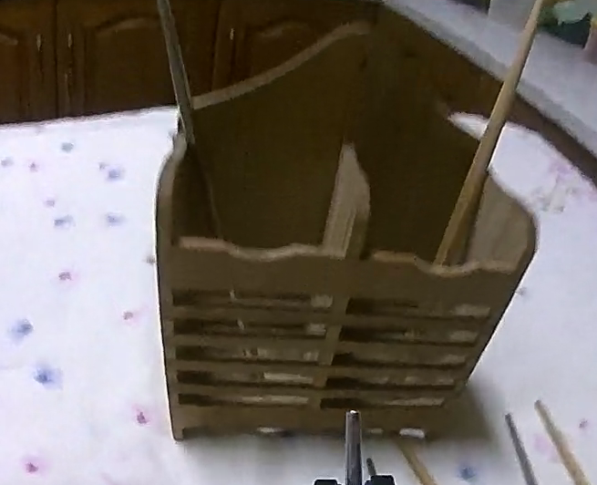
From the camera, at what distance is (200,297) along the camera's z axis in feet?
0.701

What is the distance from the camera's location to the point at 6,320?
1.014 feet

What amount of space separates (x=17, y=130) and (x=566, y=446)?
1.751 feet

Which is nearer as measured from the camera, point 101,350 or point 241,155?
point 241,155

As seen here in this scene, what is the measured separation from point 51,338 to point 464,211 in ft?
0.773

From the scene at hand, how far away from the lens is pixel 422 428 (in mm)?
282

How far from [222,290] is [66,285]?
17.6 centimetres

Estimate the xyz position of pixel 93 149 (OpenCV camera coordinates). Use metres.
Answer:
(-0.182, -0.088, 0.477)

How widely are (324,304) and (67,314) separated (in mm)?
181

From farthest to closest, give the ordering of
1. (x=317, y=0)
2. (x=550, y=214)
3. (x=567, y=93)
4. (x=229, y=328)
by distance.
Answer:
1. (x=317, y=0)
2. (x=567, y=93)
3. (x=550, y=214)
4. (x=229, y=328)

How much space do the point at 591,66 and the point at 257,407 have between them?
1082 millimetres

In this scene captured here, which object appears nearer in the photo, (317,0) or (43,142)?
(43,142)

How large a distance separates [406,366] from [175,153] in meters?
0.138

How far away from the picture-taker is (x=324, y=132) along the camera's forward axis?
9.70 inches

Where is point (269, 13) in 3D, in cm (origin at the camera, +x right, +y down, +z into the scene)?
(-7.3, -52.2, 120.2)

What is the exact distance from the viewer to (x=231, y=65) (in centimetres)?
125.4

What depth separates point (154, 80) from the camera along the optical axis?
1.223 meters

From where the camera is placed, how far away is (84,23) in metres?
1.097

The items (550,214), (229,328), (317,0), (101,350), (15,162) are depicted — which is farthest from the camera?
(317,0)

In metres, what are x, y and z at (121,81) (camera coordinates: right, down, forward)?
(-0.399, -0.375, 1.201)

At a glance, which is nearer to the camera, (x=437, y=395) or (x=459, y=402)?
(x=437, y=395)

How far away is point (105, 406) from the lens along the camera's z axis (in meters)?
0.271

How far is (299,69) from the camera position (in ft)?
0.758
